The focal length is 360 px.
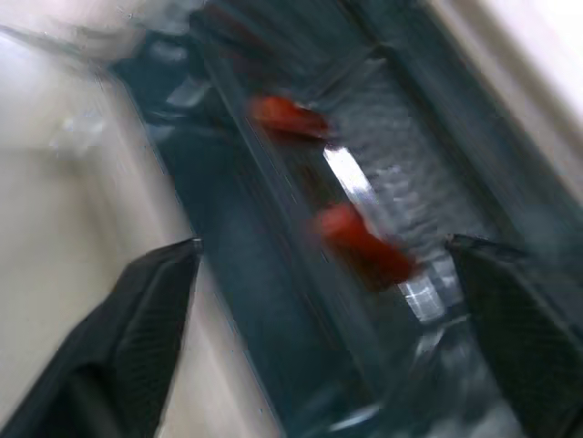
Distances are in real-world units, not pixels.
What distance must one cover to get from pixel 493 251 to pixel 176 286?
0.230ft

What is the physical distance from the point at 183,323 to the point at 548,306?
7.2 cm

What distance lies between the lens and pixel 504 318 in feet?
0.23

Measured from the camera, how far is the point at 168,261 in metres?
0.08

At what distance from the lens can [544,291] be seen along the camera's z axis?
0.07 metres

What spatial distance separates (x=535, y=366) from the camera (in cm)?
6.4

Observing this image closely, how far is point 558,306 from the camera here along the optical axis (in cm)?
6.2

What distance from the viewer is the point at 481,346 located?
82mm

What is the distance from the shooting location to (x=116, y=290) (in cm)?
7.0

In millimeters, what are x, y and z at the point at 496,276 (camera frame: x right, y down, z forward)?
(43, 12, 74)

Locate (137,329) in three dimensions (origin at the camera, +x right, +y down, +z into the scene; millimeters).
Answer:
(-26, 19, 62)

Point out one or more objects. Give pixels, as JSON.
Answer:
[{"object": "sausage tray", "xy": [401, 127]}]

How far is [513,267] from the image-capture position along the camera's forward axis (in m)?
0.07
